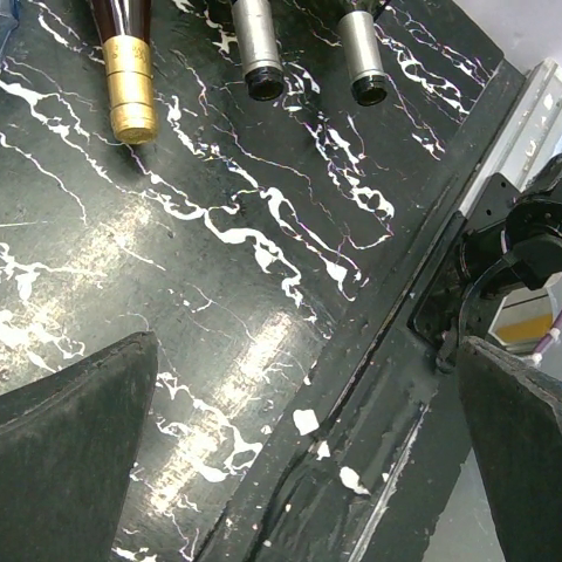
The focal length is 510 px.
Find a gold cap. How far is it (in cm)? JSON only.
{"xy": [127, 49], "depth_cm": 32.3}
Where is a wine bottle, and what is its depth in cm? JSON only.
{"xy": [137, 87], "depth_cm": 32.2}
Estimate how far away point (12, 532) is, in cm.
7.9
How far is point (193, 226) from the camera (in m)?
0.371
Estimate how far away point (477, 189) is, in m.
0.503
